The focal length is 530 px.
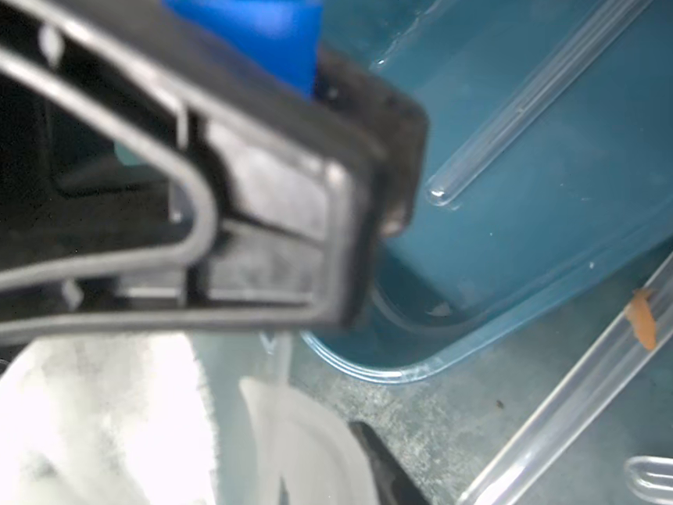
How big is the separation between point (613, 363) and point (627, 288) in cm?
2.7

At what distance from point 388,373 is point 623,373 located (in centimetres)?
9.1

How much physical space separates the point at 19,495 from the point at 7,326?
0.023m

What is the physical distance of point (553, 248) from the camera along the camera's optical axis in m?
0.261

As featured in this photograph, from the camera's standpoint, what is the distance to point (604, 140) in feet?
0.838

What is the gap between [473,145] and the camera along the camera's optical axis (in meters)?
0.279

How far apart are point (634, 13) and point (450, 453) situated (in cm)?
19.5

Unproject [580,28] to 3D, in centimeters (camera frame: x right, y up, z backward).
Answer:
(10.4, 9.5, -26.1)

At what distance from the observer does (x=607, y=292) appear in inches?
9.93

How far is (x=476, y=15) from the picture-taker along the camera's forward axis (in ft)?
0.929

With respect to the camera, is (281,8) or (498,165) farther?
(498,165)

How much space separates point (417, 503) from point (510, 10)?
0.244 metres

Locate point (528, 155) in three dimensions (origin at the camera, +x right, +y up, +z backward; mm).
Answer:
(82, 44, -269)

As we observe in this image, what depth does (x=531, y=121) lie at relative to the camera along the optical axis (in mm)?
269

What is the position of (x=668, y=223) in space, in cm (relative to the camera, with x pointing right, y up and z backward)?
(9.2, 1.0, -18.5)

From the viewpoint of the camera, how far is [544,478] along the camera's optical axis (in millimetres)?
258

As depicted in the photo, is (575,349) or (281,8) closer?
(281,8)

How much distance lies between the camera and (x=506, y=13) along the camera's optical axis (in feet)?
0.905

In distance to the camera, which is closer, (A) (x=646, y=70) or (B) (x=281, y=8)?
(B) (x=281, y=8)

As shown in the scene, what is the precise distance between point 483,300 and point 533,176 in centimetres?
5.7

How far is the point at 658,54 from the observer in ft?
0.816
